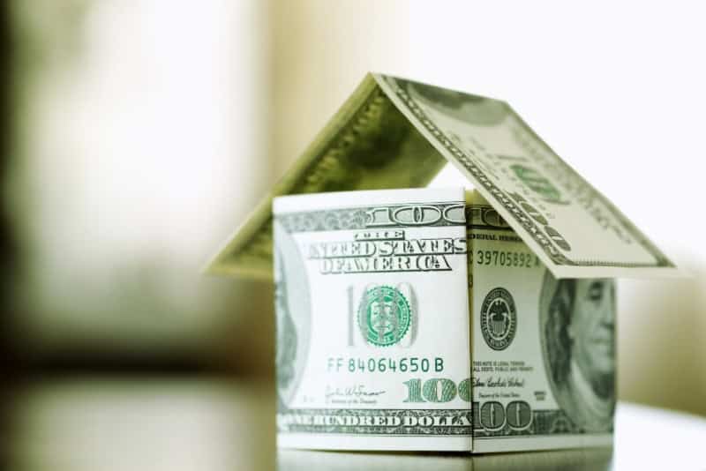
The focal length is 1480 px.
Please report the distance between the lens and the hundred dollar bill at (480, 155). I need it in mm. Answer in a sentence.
Measured from the camera, the hundred dollar bill at (480, 155) is 365 millimeters away.
